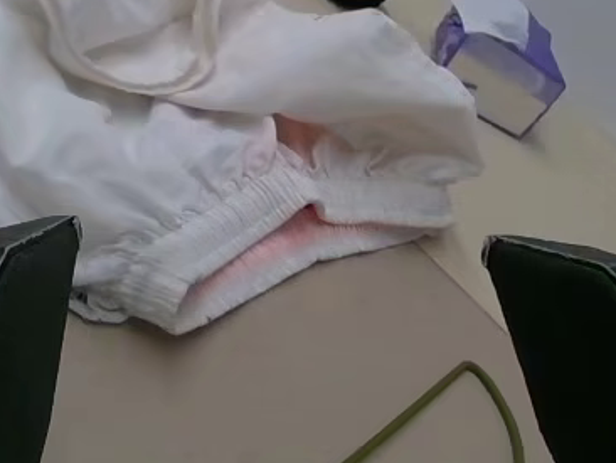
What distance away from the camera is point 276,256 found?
1.023ft

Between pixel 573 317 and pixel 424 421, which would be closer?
pixel 573 317

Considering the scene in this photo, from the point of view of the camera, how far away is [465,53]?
0.522 metres

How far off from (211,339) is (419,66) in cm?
18.4

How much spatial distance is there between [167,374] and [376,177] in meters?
0.177

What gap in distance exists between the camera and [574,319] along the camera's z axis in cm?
8.2

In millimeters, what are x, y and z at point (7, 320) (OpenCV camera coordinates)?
(-31, 9, 68)

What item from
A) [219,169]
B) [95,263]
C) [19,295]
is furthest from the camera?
[219,169]

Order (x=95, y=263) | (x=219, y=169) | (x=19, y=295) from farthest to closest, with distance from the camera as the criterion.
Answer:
(x=219, y=169) > (x=95, y=263) > (x=19, y=295)

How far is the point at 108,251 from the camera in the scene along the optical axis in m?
0.248

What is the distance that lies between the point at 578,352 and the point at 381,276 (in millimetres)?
264

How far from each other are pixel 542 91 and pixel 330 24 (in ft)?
0.832

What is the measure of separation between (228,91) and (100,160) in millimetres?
88

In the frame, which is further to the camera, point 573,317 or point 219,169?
point 219,169

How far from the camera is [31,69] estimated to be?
301mm

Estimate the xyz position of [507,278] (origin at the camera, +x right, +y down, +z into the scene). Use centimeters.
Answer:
(2.9, 0.7, 9.9)

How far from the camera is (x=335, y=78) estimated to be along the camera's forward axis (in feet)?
1.114

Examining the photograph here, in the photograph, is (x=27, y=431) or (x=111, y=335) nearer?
(x=27, y=431)

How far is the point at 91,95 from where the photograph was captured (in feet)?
1.024

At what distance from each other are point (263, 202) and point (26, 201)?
10.5 cm

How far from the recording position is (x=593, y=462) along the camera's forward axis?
8.0cm

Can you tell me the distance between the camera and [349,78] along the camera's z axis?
0.340 m

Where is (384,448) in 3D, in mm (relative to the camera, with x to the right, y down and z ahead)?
(30, 86, 272)
